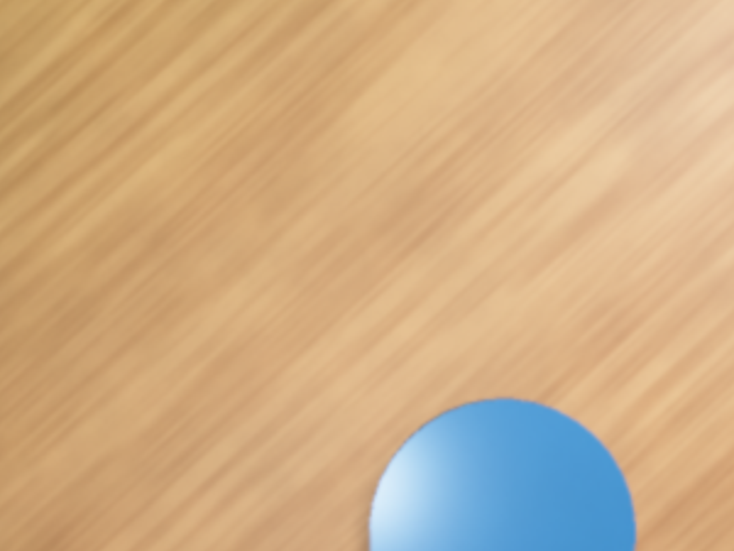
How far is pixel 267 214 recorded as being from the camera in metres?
0.314

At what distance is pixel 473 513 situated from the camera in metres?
0.305

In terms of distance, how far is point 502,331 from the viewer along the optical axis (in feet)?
1.020

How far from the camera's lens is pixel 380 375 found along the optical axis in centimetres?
31.1

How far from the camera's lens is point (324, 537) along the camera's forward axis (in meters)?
0.309

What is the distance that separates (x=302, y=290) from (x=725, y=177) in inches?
6.61

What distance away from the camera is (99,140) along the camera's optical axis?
1.038 feet

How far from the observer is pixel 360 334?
0.312 meters

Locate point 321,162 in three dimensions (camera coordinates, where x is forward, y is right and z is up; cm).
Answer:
(31.5, -1.7, 4.2)

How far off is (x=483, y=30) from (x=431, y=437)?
15.5 cm

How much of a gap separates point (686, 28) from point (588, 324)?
12.0cm

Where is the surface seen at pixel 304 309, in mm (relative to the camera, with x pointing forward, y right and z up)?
(313, -23, -13)

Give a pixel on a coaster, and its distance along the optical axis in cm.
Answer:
(502,532), 30.4 cm

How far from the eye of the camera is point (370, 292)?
312mm
